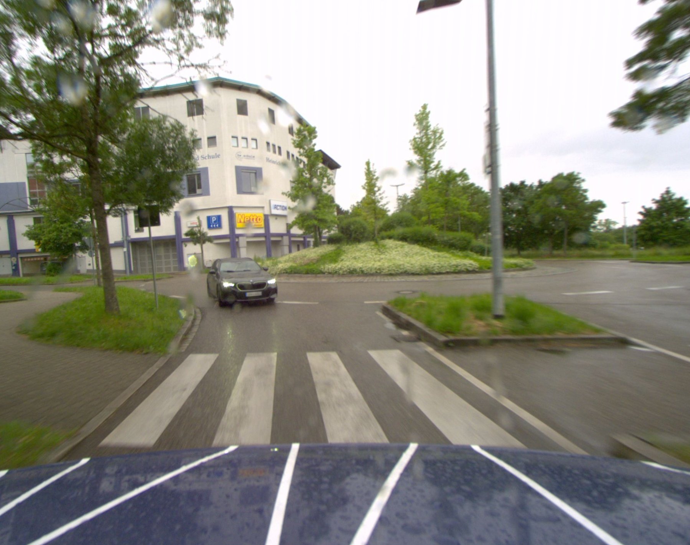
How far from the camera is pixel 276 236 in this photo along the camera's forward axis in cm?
4688

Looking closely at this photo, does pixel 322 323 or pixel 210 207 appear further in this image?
pixel 210 207

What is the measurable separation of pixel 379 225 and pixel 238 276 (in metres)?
18.1

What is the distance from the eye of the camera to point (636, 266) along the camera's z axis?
22686mm

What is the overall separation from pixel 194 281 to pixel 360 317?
53.2 feet

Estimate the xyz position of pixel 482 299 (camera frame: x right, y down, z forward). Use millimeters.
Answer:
(3340, 677, 9339)

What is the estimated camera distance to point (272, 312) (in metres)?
10.5

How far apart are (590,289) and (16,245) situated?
56.1 m

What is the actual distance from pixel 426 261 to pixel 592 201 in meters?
24.0

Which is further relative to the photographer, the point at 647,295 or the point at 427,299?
the point at 647,295

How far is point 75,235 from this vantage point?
33.8 m

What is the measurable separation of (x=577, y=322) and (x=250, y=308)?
26.9 ft

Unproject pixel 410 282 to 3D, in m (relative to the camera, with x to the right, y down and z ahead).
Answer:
(2.56, 0.41, 14.98)

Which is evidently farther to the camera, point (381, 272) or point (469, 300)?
point (381, 272)

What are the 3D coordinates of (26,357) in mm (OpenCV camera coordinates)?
(-5629, 1500, 5456)

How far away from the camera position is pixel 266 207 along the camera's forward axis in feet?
147

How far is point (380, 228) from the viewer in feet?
91.1

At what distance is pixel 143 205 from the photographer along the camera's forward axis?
7803mm

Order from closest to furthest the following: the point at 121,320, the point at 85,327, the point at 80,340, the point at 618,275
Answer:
the point at 80,340
the point at 85,327
the point at 121,320
the point at 618,275

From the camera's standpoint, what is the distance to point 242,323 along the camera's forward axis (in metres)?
9.01

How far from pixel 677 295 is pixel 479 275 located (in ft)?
21.8

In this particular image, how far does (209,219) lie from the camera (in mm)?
41722

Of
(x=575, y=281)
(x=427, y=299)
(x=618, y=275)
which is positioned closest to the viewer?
(x=427, y=299)
